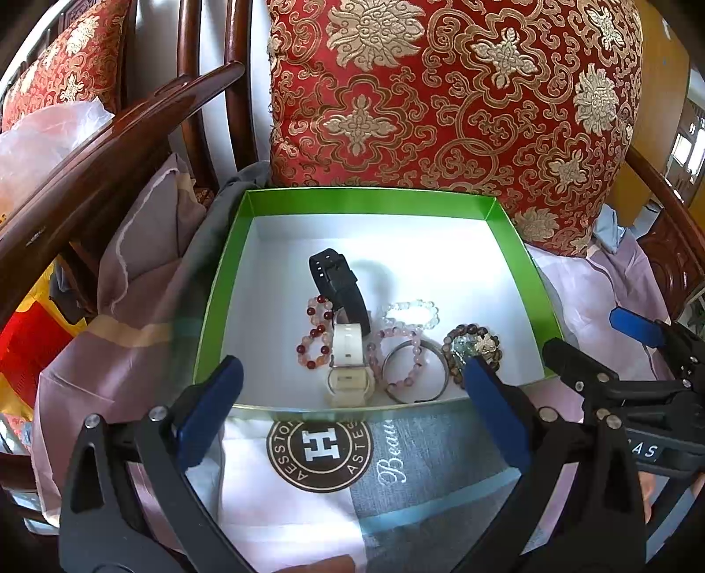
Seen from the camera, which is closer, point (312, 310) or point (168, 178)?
point (168, 178)

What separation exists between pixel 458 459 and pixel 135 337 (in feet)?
0.86

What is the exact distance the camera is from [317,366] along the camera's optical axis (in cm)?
22.7

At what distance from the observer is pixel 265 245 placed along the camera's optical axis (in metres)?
0.30

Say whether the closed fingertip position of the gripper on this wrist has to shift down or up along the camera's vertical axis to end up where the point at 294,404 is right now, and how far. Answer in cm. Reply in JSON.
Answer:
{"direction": "down", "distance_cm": 6.8}

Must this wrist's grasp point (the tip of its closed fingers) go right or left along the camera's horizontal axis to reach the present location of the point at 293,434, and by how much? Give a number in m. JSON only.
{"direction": "left", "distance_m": 0.047}

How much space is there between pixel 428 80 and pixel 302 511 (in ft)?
1.15

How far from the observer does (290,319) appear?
25.4 centimetres

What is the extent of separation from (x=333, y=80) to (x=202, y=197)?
1.033 feet

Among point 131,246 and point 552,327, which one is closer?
point 131,246

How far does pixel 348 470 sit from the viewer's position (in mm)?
176

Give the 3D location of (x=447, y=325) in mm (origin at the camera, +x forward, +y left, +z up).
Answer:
(257, -95, -45)

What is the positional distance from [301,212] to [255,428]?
21.7cm

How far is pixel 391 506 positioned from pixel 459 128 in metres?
0.32

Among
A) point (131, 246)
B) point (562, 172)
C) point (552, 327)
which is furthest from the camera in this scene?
point (562, 172)

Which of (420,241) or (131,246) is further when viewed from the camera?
(420,241)

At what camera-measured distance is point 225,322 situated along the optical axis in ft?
0.67

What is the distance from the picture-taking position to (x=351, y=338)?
0.18 m

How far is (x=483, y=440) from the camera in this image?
0.19 metres

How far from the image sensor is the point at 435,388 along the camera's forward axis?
0.711 feet

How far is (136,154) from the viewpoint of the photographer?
13.4cm

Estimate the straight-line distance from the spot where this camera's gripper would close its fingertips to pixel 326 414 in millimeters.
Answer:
55

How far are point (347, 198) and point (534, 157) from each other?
202 mm

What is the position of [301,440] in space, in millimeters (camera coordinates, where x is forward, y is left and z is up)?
(187, 41, -127)

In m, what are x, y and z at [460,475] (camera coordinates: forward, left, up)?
(0.170, -0.089, -0.162)

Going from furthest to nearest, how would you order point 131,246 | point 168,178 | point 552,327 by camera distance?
1. point 552,327
2. point 168,178
3. point 131,246

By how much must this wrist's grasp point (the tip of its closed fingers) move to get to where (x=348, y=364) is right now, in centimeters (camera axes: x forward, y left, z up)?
(4.0, 0.2, -1.9)
